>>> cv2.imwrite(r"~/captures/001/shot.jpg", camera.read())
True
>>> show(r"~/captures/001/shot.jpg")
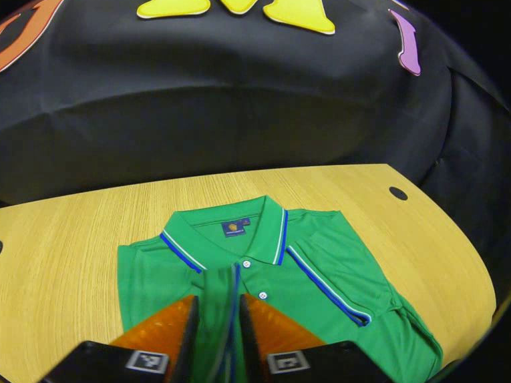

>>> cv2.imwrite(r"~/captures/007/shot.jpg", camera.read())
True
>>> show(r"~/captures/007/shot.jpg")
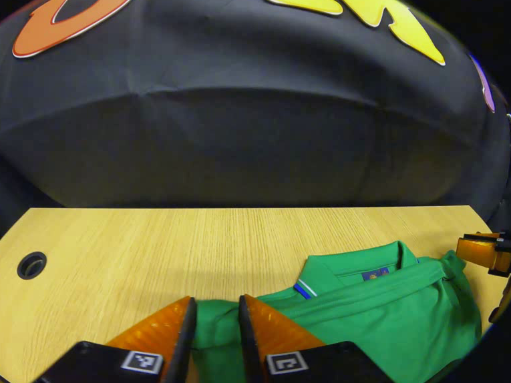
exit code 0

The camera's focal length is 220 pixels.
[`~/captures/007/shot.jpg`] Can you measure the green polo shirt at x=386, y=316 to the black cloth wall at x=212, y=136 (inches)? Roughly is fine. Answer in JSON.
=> {"result_in": 11}
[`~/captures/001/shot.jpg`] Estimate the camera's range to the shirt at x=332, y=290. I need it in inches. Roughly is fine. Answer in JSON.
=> {"result_in": 8}
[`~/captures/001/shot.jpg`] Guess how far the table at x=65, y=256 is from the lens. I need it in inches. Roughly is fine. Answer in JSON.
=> {"result_in": 7}
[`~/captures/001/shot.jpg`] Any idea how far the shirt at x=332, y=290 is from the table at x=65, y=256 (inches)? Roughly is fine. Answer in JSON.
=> {"result_in": 13}
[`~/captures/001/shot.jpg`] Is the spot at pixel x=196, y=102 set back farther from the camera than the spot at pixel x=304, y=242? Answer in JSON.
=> {"result": true}
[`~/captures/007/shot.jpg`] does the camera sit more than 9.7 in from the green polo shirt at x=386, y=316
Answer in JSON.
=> {"result": false}
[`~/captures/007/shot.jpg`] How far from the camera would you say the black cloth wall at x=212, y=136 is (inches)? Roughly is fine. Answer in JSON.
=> {"result_in": 9}
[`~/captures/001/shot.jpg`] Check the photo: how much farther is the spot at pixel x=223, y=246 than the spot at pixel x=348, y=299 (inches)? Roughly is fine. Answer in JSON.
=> {"result_in": 2}
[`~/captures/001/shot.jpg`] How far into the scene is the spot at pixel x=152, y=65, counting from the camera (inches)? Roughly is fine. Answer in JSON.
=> {"result_in": 9}
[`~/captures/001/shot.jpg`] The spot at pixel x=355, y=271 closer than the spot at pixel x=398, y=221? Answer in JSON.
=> {"result": true}
